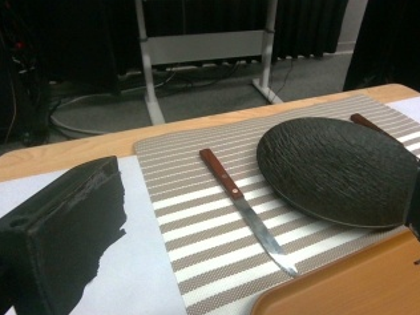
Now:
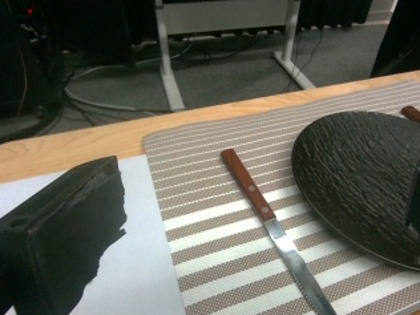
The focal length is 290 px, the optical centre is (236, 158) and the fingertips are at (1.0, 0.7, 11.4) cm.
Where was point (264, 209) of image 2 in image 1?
[234, 190]
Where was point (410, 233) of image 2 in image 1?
[351, 203]
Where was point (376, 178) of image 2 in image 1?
[326, 167]
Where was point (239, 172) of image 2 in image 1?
[215, 164]
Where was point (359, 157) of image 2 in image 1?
[312, 151]
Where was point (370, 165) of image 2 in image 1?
[321, 157]
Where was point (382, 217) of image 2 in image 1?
[328, 193]
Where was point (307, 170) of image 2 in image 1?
[270, 161]
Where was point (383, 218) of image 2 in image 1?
[329, 194]
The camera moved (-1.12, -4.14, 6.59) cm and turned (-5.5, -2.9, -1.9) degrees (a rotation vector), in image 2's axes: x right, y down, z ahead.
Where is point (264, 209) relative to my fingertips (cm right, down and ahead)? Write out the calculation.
Match in image 1: (234, 190)
Lens distortion: small
Without the rotation = (234, 190) rotated by (5.5, 2.9, 1.9) degrees = (248, 162)
Shift in y = 162 - 209 = -47 px
Pixels from centre = 162 - 158 = 4 px
Depth = (focal length * move down - pixels from centre * move ahead) / shift = (290 * (-4.14) - 4 * 6.59) / (-47) = (-1200.6 - 26.36) / (-47) = -1226.96 / (-47) = 26.1 cm
Right of the camera = (x - centre x) * depth / focal length = (264 - 236) * 26.1 / 290 = 2.5 cm
Down from the camera = (y - centre y) * depth / focal length = (209 - 158) * 26.1 / 290 = 4.6 cm
Offset = (right, down, depth) - fingertips = (2.5, 4.6, 26.1) - (1.0, 0.7, 11.4) = (1.5, 3.9, 14.7) cm
Between the fingers? no
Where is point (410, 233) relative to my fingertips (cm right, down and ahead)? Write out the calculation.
Match in image 1: (351, 203)
Lens distortion: small
Without the rotation = (351, 203) rotated by (5.5, 2.9, 1.9) degrees = (366, 180)
Shift in y = 180 - 233 = -53 px
Pixels from centre = 180 - 158 = 22 px
Depth = (focal length * move down - pixels from centre * move ahead) / shift = (290 * (-4.14) - 22 * 6.59) / (-53) = (-1200.6 - 144.98) / (-53) = -1345.58 / (-53) = 25.4 cm
Right of the camera = (x - centre x) * depth / focal length = (410 - 236) * 25.4 / 290 = 15.2 cm
Down from the camera = (y - centre y) * depth / focal length = (233 - 158) * 25.4 / 290 = 6.6 cm
Offset = (right, down, depth) - fingertips = (15.2, 6.6, 25.4) - (1.0, 0.7, 11.4) = (14.2, 5.9, 14.0) cm
Between the fingers? no
